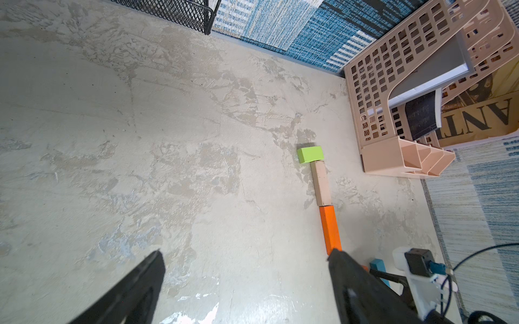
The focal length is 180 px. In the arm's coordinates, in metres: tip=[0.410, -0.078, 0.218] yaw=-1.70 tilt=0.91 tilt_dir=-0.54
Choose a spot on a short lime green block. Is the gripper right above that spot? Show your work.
Short lime green block: pixel (309, 154)
Where the gripper would land: (191, 239)
Error right in the picture ≈ 0.221 m
Error up in the picture ≈ 0.150 m
Picture right, in the arm's axes = (cos(yaw), sin(yaw)) = (cos(-1.70), sin(-1.70)) = (-0.129, -0.992)
Picture up, in the arm's axes = (-sin(yaw), cos(yaw)) = (0.992, -0.129)
Move = error right × picture right + error up × picture up = 0.221 × (-0.129, -0.992) + 0.150 × (0.992, -0.129) = (0.120, -0.239) m
Goal = tip + move = (0.410, -0.078) + (0.120, -0.239) = (0.530, -0.317) m
Distance to move = √(0.120² + (-0.239)²) = 0.267 m
Lined up (within 0.02 m)? 0.267 ≥ 0.02, so no
